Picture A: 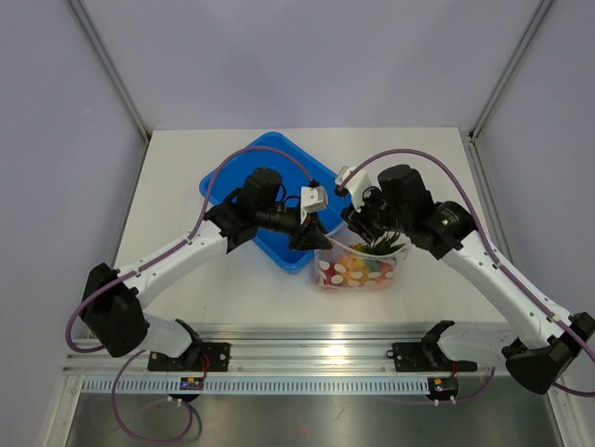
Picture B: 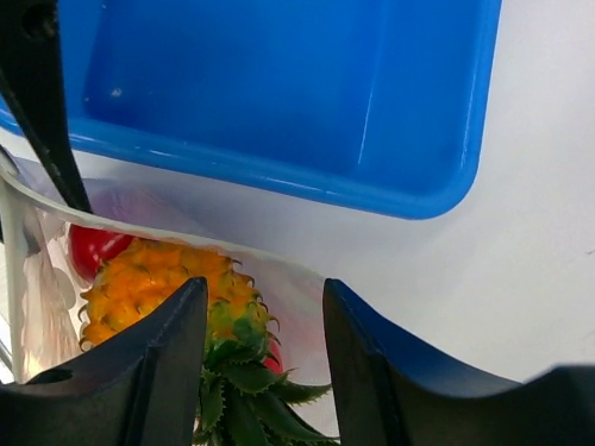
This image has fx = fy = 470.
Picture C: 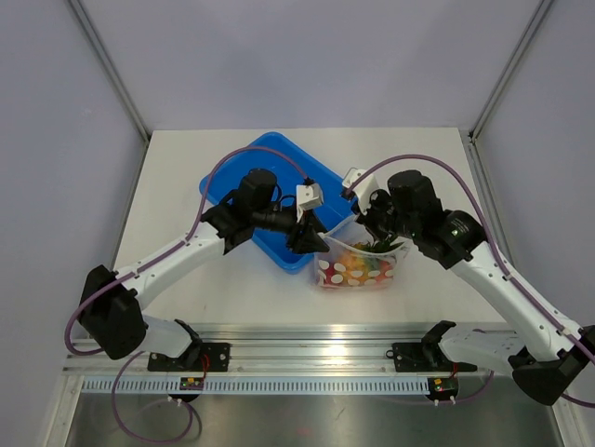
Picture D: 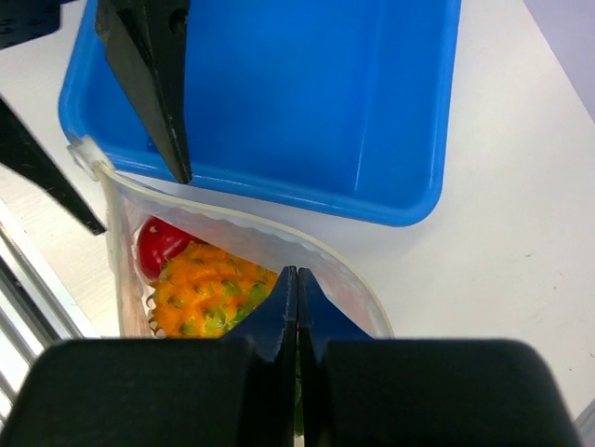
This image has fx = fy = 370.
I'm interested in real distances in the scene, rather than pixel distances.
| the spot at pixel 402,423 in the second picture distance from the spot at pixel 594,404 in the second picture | 3 centimetres |
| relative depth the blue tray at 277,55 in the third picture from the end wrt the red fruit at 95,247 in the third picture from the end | 14 centimetres |
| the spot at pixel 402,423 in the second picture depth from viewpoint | 6 centimetres |
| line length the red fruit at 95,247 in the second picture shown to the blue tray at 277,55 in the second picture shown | 23 centimetres |
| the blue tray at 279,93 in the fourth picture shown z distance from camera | 42 centimetres |
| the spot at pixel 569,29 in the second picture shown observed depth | 49 centimetres |
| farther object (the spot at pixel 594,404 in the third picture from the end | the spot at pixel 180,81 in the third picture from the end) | The spot at pixel 180,81 in the third picture from the end |
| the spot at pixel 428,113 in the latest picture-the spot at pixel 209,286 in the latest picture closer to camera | The spot at pixel 209,286 in the latest picture |
